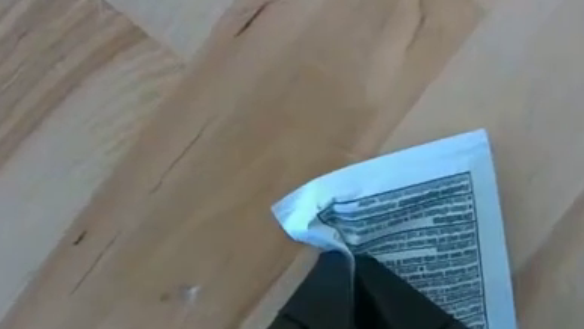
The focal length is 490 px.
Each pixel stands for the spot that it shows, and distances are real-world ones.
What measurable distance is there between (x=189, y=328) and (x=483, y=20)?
0.296 feet

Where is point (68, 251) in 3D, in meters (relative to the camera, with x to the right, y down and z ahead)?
(-0.047, 0.019, 0.105)

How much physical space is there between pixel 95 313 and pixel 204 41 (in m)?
0.063

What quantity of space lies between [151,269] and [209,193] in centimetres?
2.1

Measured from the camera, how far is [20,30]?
10.0 cm

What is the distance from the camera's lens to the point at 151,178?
4.06 inches

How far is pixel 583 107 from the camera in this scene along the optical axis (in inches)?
3.98

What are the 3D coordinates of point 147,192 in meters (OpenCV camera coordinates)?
(-0.030, 0.006, 0.103)

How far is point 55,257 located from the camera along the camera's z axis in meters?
0.105

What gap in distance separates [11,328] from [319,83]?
85 mm

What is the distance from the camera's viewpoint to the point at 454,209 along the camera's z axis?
0.343 feet

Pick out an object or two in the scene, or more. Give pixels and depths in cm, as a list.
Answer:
- packet (320, 218): 10.3 cm

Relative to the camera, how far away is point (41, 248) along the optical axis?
10.5cm

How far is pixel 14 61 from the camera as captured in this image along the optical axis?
0.331 ft

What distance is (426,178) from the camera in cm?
10.4
